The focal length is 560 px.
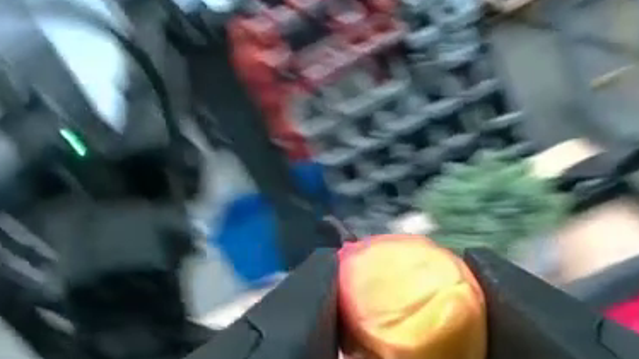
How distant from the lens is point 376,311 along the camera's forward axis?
0.292 feet

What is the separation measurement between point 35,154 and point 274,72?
2137 mm

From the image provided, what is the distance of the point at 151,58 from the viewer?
47.4cm

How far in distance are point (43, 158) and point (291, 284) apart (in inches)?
9.38

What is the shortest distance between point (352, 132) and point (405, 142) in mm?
229

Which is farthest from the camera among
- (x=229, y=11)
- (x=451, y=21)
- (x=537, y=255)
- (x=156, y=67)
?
(x=229, y=11)

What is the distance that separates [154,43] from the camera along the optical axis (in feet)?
1.60

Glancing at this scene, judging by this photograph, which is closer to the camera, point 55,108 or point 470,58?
point 55,108

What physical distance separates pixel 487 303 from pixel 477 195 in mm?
489

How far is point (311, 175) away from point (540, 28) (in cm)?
242.7

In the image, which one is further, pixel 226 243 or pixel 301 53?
pixel 226 243

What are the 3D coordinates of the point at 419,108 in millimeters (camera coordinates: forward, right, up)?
(2237, 410, 290)

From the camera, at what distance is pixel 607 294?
256mm

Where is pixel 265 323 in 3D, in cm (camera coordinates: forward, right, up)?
(7.3, -0.7, -1.9)

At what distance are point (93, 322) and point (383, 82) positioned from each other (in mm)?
2076

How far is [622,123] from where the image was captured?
2.43m

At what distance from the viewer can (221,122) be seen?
0.62 meters

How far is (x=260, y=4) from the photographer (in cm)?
222.4

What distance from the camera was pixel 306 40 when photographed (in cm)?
226.7

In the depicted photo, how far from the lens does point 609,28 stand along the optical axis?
3.44 metres

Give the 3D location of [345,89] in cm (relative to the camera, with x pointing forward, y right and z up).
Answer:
(228.7, 11.3, 37.2)

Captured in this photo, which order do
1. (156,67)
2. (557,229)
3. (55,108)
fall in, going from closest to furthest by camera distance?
(55,108) → (156,67) → (557,229)

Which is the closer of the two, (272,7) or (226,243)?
(272,7)
